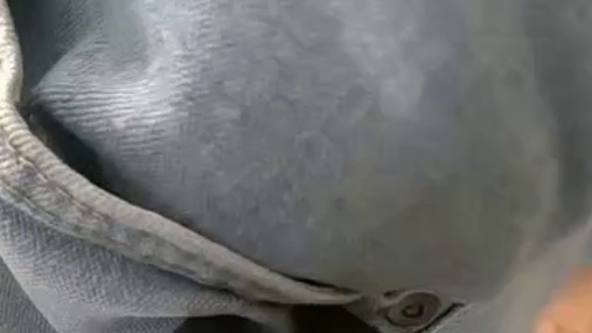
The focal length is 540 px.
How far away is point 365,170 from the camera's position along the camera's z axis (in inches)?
3.43

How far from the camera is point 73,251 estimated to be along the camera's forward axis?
0.266 ft

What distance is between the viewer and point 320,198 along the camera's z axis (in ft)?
0.28

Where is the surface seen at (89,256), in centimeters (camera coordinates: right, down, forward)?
(-3.3, 1.4, 8.1)

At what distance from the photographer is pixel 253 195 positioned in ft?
0.27

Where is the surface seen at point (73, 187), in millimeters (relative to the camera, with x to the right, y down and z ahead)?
(-33, 3, 74)

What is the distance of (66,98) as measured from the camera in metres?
0.08

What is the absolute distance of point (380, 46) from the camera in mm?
88

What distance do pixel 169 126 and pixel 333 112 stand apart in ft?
0.08

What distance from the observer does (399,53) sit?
0.294 ft

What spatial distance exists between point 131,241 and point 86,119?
0.02 m

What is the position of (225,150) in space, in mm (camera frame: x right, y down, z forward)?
(-11, -2, 81)

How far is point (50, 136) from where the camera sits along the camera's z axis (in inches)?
3.16

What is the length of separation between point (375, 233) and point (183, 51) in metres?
0.04

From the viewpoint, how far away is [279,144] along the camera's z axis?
83mm

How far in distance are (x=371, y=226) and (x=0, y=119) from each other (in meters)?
0.06
